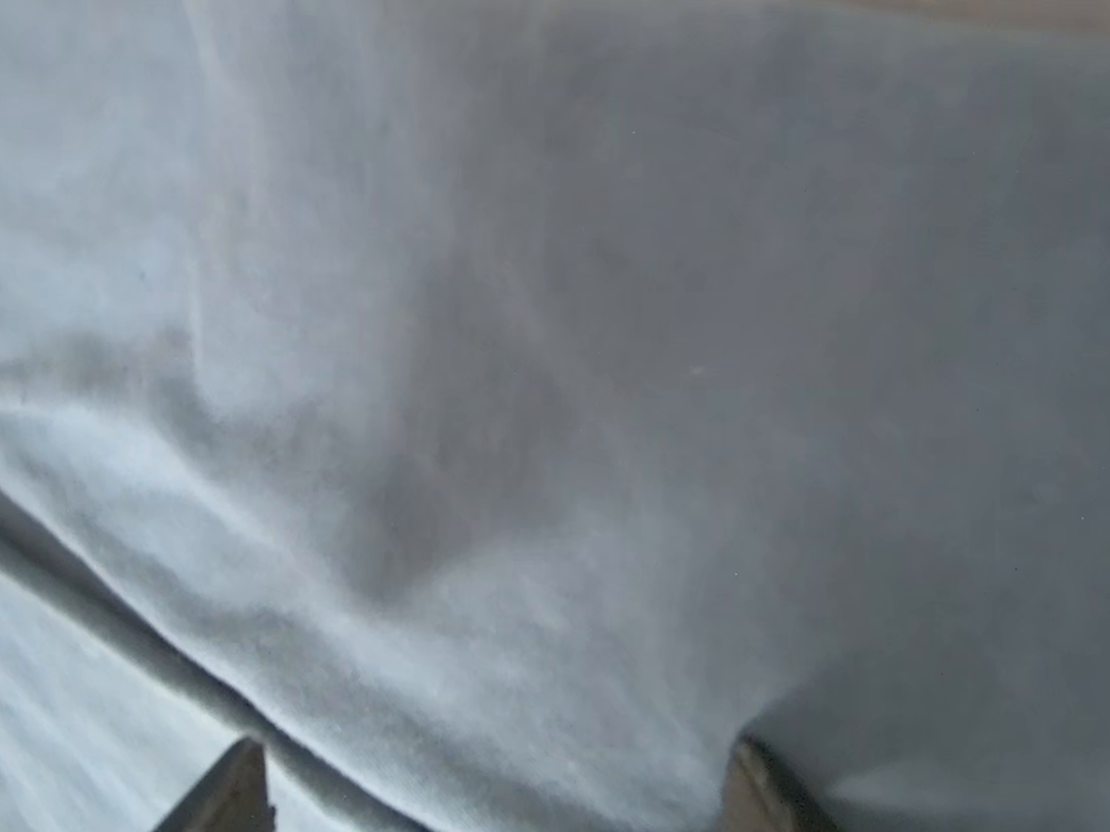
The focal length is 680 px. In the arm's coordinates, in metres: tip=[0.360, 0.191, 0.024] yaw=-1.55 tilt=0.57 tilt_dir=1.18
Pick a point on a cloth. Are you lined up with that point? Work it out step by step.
Cloth: pixel (500, 392)
Where the gripper would land: (545, 701)
Gap right in the picture ≈ -0.008 m
Gap up in the picture ≈ 0.046 m
Picture right, in the arm's axes = (cos(yaw), sin(yaw)) = (cos(-1.55), sin(-1.55)) = (0.021, -1.000)
Picture up, in the arm's axes = (-sin(yaw), cos(yaw)) = (1.000, 0.021)
Move = gap right × picture right + gap up × picture up = -0.008 × (0.021, -1.000) + 0.046 × (1.000, 0.021) = (0.046, 0.009) m
New position = tip + move = (0.360, 0.191) + (0.046, 0.009) = (0.406, 0.200) m
Distance to move = √(0.046² + 0.009²) = 0.047 m
Lined up (within 0.02 m)? 0.047 ≥ 0.02, so no
